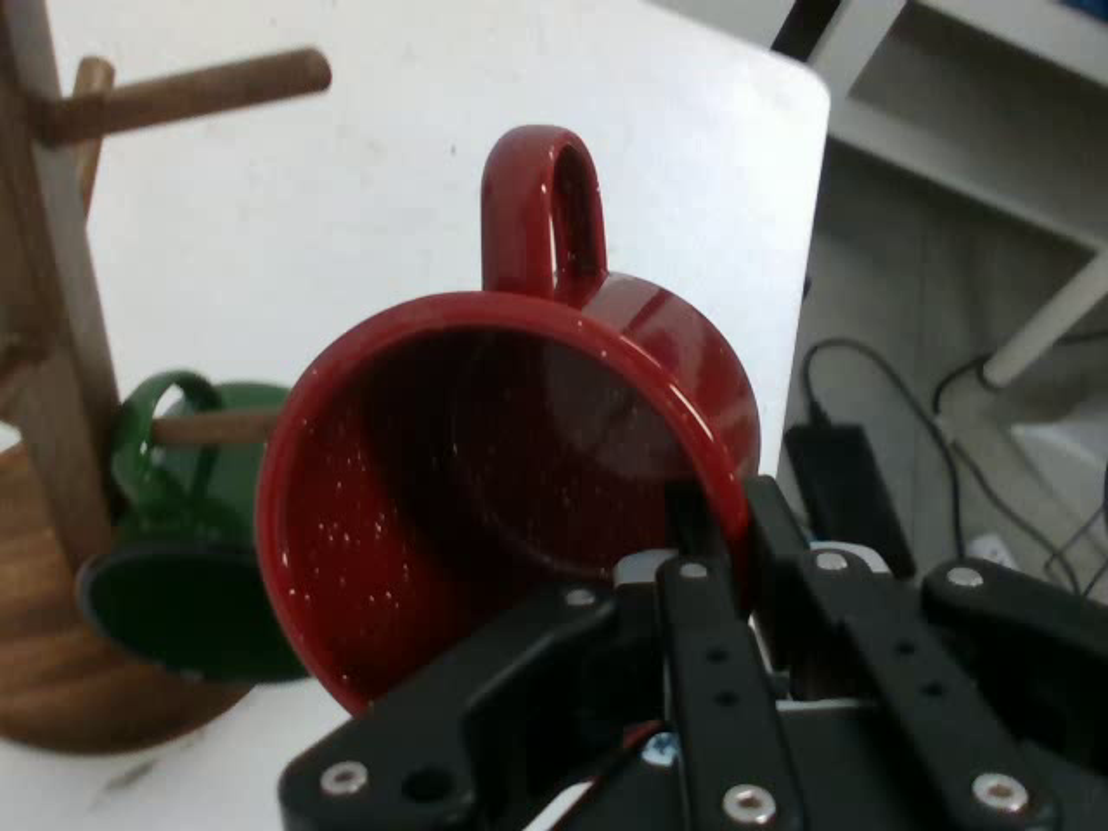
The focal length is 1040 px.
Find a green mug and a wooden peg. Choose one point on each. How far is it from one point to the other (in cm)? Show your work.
Green mug: pixel (179, 592), depth ≈ 33.2 cm
Wooden peg: pixel (251, 82), depth ≈ 20.6 cm
Gap in the image plane ≈ 13.5 cm
Depth gap = 33.2 − 20.6 = 12.6 cm
Straight-line distance = √(gap in the image plane² + depth gap²) = √(13.5² + 12.6²) = 18.5 cm
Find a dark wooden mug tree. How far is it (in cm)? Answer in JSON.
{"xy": [75, 693], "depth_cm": 38.4}
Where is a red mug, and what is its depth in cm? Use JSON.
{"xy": [482, 445], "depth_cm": 25.0}
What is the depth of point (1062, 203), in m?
1.394
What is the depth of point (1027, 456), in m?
1.455
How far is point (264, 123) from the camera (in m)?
0.608
